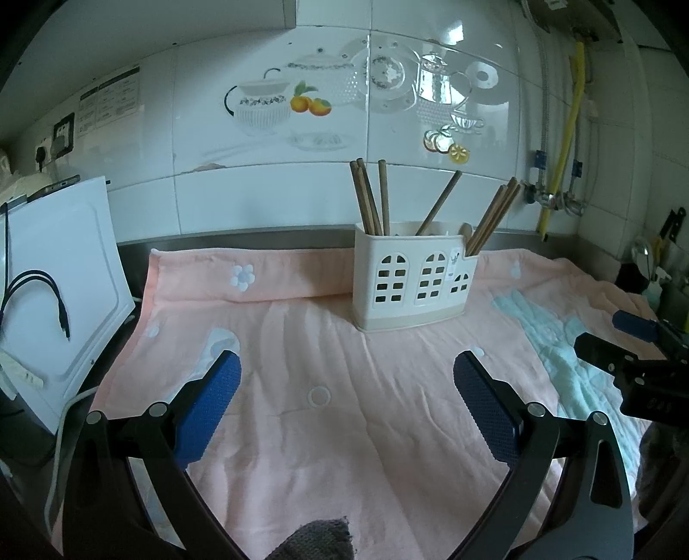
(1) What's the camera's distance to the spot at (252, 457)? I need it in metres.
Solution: 0.193 meters
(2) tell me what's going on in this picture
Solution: a gripper with blue-padded jaws is facing a white holder of wooden sticks that sits on a pink cloth in front of a tiled wall.
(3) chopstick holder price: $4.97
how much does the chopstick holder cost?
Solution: $4.97
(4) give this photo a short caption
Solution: utensil holder on a pink cloth
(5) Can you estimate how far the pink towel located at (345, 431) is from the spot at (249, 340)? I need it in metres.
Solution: 0.188 meters
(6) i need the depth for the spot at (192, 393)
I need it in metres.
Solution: 0.067 meters
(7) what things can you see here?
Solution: a white holder with wooden sticks in it, a pink cloth, a light blue cloth, a yellow hose, some black cables and black gripper jaws with blue pads.
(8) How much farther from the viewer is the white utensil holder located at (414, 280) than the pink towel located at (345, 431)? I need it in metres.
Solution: 0.123 meters
